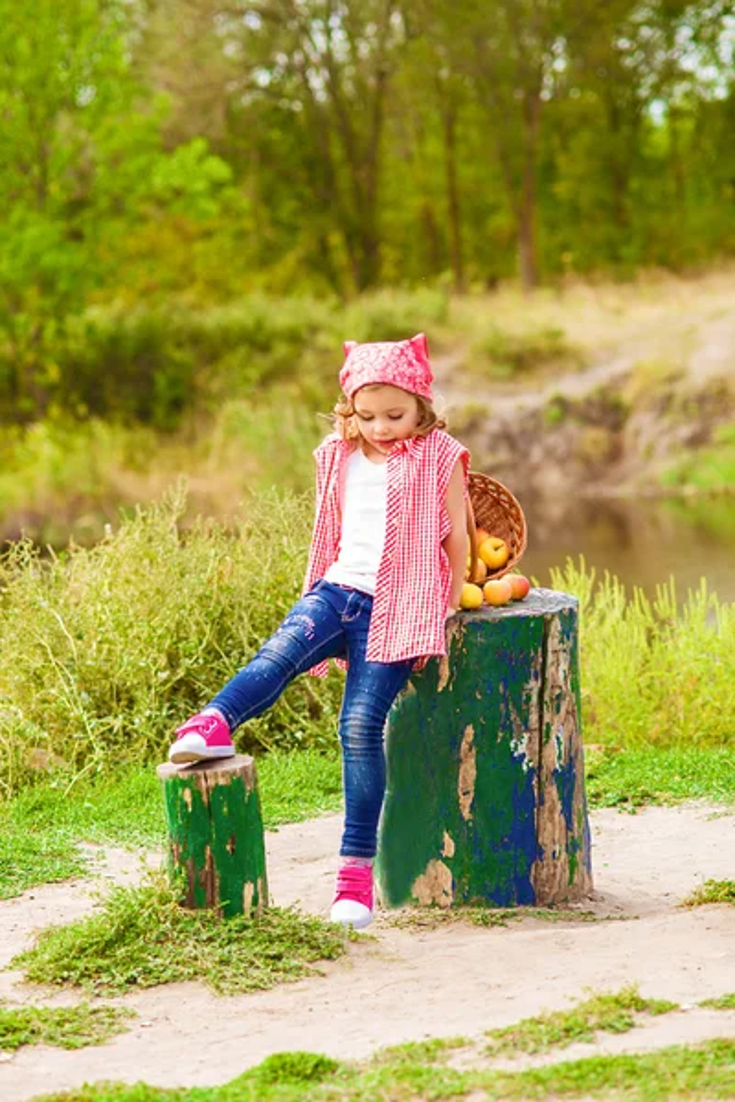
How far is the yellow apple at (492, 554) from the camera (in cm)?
540.6
